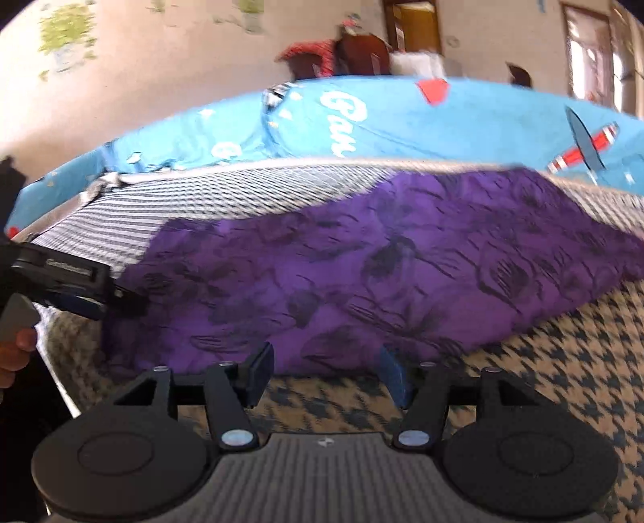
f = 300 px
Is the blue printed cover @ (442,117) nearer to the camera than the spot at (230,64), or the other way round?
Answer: The blue printed cover @ (442,117).
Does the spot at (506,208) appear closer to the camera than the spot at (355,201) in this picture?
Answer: Yes.
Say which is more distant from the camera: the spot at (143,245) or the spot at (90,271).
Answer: The spot at (143,245).
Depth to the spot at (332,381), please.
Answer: Around 7.0 in.
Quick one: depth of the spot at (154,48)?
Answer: Around 41.0 in.
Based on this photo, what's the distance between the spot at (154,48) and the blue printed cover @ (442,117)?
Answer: Around 61.9 in.
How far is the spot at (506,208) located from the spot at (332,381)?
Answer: Around 9.1 in.
